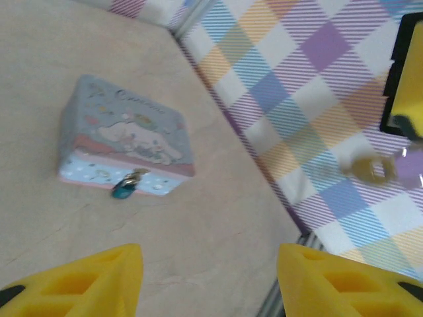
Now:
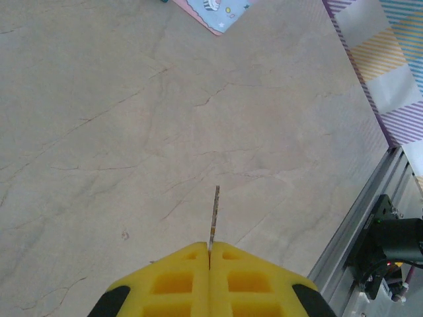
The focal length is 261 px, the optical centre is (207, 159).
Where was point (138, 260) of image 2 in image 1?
out of view
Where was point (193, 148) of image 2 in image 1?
hidden
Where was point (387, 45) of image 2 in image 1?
[283, 153]
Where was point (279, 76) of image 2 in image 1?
[190, 191]
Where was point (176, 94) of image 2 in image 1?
[95, 223]
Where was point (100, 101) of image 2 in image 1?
[26, 241]
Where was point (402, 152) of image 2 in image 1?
[315, 236]
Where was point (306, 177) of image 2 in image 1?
[218, 277]
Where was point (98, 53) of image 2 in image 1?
[28, 201]
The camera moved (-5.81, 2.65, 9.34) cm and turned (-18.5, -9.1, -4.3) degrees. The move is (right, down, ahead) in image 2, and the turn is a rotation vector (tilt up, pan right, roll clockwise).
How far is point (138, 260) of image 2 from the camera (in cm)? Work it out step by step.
Match in image 1: out of view, so can't triangulate
Depth by eye: about 19.8 cm
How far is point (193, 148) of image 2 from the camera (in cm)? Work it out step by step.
Match in image 1: hidden, so can't triangulate
Depth by eye: about 25.5 cm
